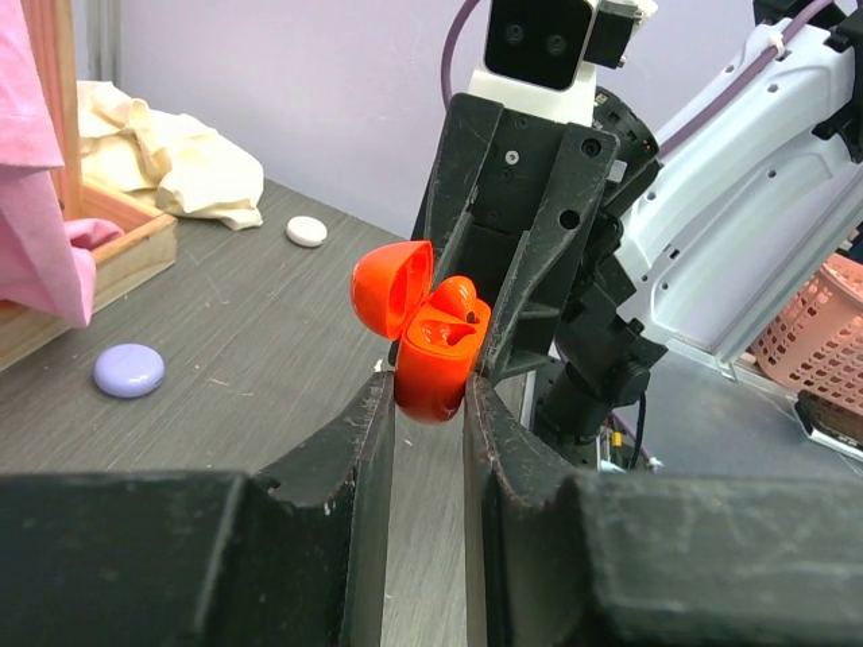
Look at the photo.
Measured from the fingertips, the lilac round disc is 343 mm away.
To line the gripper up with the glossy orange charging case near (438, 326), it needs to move 4 mm right.
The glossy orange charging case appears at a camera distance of 147 mm.
